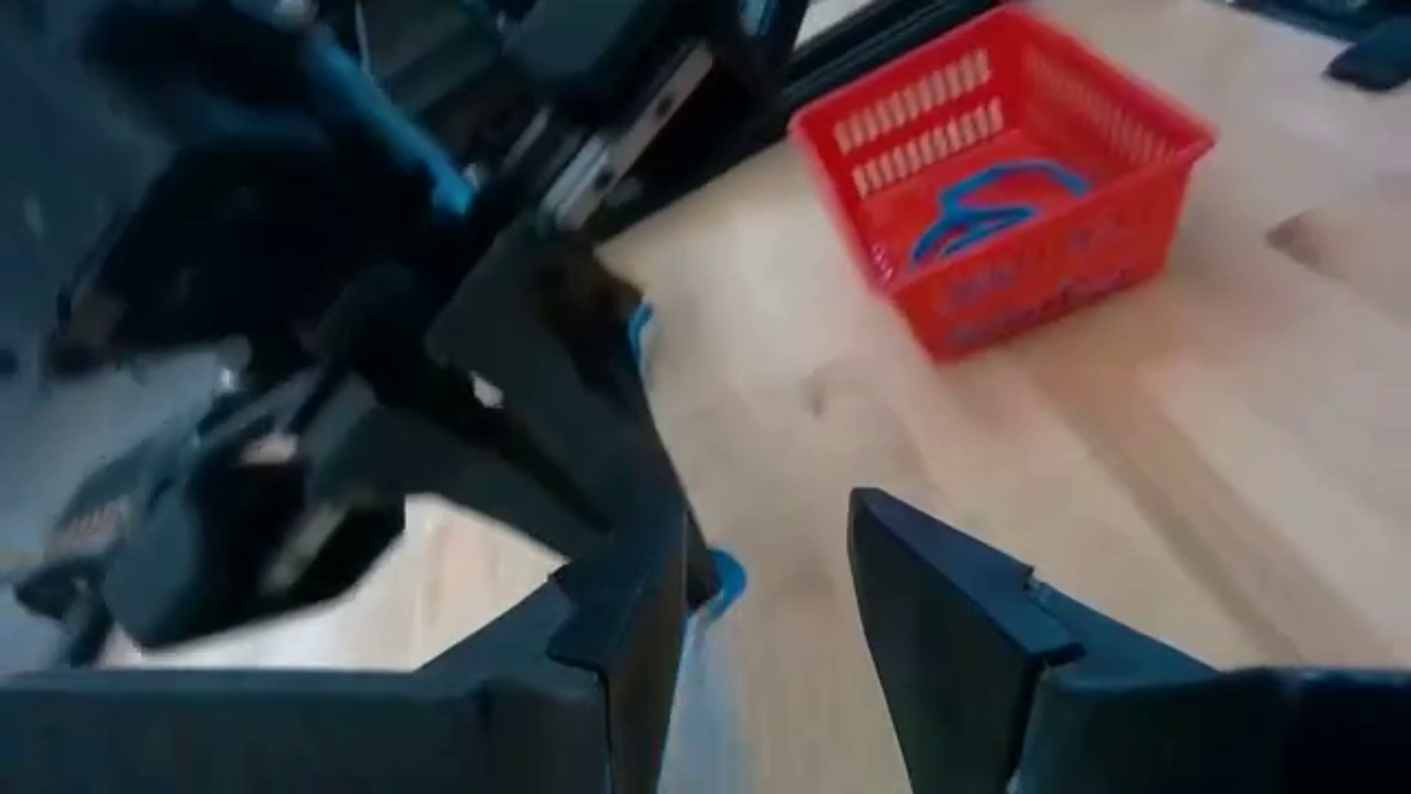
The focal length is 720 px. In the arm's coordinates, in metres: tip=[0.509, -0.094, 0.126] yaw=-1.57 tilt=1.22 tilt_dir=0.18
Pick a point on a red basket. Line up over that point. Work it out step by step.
Red basket: at (1002, 95)
Where the gripper would land: below the image
Offset right in the image: about 0.100 m
Offset up in the image: about 0.280 m
Image right, in the arm's axes = (cos(yaw), sin(yaw)) = (cos(-1.57), sin(-1.57)) = (0.001, -1.000)
Image up, in the arm's axes = (-sin(yaw), cos(yaw)) = (1.000, 0.001)
Move = offset right * image right + offset up * image up = 0.100 * (0.001, -1.000) + 0.280 * (1.000, 0.001) = (0.280, -0.100) m
Target = tip + move = (0.509, -0.094) + (0.280, -0.100) = (0.789, -0.194) m
Length of the move = sqrt(0.280^2 + (-0.100)^2) = 0.297 m
Already lined up (within 0.02 m)? 0.297 >= 0.02, so no
